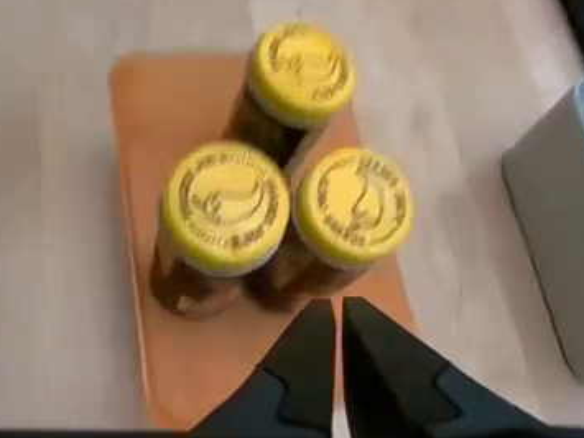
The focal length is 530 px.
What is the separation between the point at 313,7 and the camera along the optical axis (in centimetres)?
40.2

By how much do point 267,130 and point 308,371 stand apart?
187mm

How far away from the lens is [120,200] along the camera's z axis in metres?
0.301

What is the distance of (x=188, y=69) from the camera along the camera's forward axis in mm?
268

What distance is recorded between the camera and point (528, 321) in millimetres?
355

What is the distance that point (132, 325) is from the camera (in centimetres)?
27.7

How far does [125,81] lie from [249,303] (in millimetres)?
134

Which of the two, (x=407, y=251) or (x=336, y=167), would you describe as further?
(x=407, y=251)

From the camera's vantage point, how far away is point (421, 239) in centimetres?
35.4

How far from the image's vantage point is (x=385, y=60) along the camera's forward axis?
405mm

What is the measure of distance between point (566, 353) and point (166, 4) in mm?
353

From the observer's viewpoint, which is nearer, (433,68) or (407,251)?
(407,251)

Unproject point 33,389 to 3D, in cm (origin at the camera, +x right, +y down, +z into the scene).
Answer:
(-12.4, 8.2, 25.2)

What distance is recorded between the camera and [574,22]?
48.1cm

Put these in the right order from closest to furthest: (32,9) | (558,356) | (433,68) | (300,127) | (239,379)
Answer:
(300,127)
(239,379)
(32,9)
(558,356)
(433,68)

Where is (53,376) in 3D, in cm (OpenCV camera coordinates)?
(-11.7, 7.7, 25.6)

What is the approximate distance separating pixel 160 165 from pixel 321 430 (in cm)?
27.4

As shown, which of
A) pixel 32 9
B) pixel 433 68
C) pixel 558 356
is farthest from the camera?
pixel 433 68

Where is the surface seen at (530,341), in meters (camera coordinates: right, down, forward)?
(0.156, 0.080, 0.350)

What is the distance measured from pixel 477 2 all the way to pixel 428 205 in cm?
21.3

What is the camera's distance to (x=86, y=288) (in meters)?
0.276

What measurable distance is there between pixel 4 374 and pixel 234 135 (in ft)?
0.527
